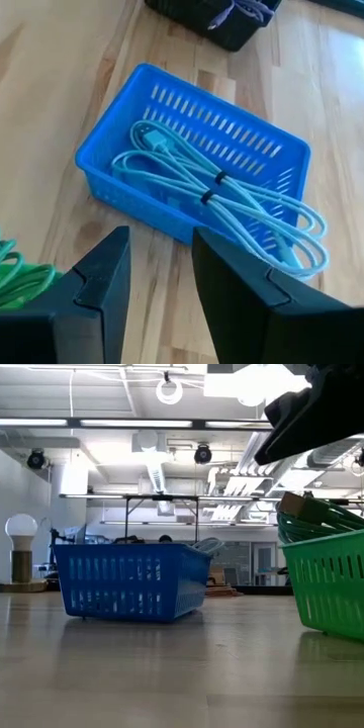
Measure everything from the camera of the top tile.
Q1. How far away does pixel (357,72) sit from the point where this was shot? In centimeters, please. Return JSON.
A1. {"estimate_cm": 46.8}

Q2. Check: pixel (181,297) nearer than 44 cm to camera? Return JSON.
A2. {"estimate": true}

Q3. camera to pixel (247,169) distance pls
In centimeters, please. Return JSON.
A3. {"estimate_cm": 30.9}

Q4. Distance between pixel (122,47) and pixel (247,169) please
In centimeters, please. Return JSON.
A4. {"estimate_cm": 19.0}

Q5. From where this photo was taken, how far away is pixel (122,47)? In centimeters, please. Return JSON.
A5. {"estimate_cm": 35.4}

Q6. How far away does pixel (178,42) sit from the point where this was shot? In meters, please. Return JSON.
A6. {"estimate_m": 0.386}

